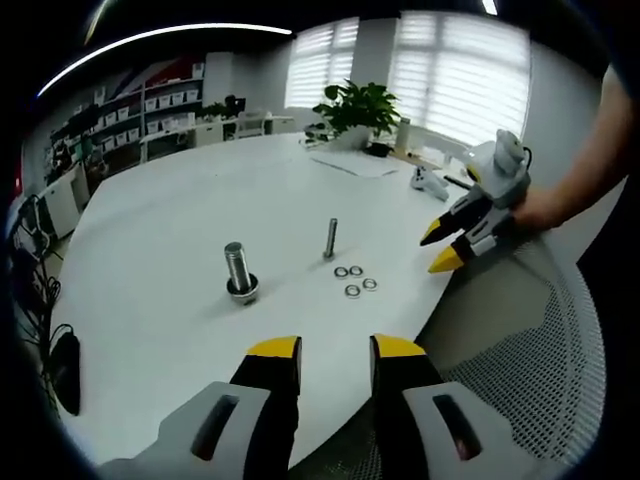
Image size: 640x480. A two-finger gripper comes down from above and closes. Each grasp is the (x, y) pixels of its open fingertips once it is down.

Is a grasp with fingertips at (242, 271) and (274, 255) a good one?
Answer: No

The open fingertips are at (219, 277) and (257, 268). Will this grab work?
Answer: Yes

